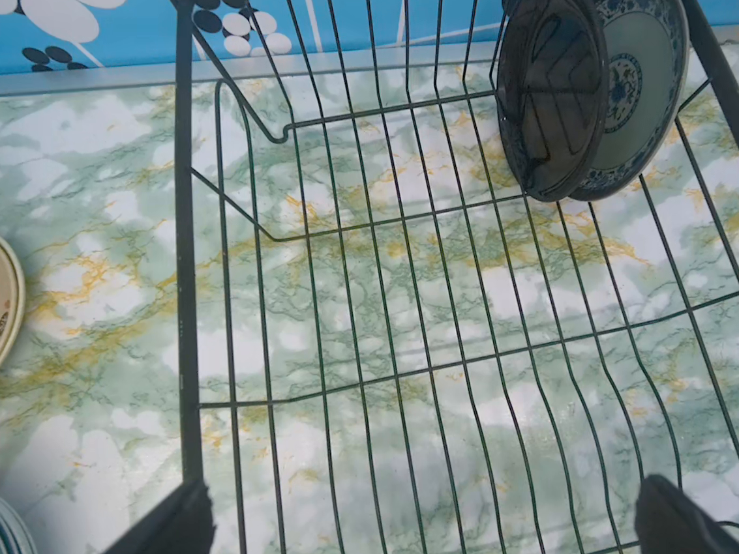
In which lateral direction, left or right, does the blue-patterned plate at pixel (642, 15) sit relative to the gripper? right
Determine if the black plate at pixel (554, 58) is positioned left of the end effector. no
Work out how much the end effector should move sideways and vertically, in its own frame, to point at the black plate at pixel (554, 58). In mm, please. 101 mm to the right, then 64 mm up
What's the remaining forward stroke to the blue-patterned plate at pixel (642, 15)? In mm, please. about 274 mm
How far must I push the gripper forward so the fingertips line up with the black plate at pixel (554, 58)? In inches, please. about 11.2 in
